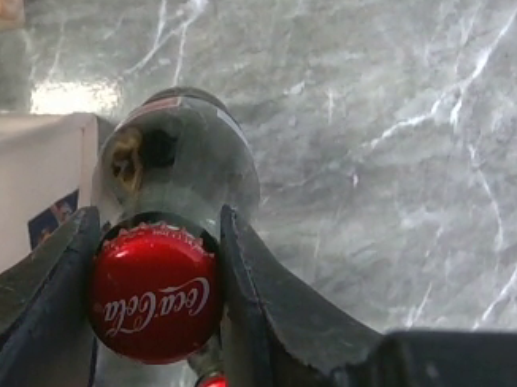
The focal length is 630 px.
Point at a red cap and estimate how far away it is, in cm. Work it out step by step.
Position in the image: (156, 287)
Endpoints: (156, 224), (156, 364)
Apparent size = 364 − 224 = 140 px
True size ≈ 2.8 cm
Depth = focal length × true size / apparent size = 630 × 2.8 / 140 = 12.6 cm
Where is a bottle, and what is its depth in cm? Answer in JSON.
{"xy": [176, 160], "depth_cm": 18.1}
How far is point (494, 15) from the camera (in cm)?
47.3
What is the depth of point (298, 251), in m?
0.492
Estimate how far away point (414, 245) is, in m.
0.484
